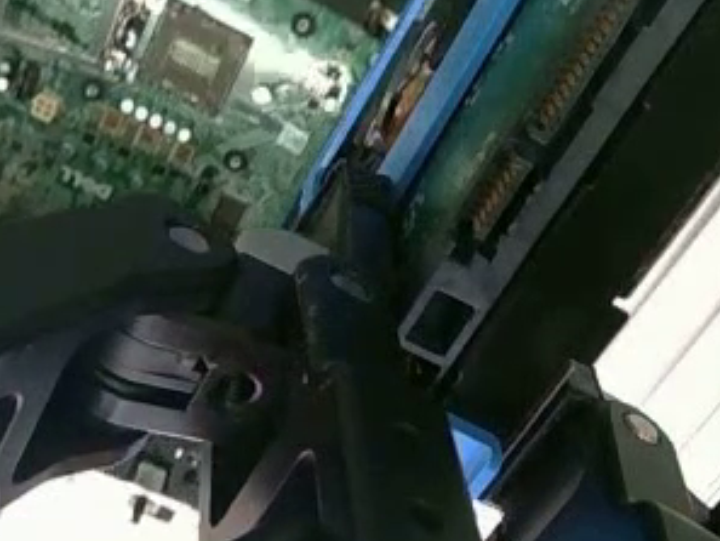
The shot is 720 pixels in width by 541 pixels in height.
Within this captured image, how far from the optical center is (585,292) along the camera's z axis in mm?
126

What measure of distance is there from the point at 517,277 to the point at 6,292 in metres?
0.06

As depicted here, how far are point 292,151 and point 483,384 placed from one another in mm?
354

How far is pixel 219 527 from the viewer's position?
4.06 inches

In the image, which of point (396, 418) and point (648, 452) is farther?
point (648, 452)

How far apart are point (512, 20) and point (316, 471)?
87 millimetres

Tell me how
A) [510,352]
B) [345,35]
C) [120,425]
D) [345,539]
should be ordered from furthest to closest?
[345,35]
[510,352]
[120,425]
[345,539]

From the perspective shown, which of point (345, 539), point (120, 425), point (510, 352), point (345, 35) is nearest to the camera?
point (345, 539)

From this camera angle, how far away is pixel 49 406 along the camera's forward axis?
0.10m

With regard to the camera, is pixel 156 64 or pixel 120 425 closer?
pixel 120 425

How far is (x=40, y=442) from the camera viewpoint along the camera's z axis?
97mm

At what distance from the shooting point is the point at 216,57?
45.1 cm

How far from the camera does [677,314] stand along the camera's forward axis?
0.53 meters

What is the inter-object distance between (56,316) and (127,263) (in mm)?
13

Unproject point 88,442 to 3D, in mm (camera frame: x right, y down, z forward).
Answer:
(-29, 18, 101)

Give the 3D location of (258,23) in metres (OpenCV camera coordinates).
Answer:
(-0.046, -0.112, 0.445)

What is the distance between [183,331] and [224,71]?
368 millimetres

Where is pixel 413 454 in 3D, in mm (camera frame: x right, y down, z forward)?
(5, 17, 87)

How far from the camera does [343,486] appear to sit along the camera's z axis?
8.0 cm

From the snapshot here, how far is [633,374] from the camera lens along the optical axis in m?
0.55

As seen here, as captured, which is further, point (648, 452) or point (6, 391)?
point (648, 452)

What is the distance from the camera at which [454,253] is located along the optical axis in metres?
0.12

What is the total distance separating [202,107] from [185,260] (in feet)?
1.21
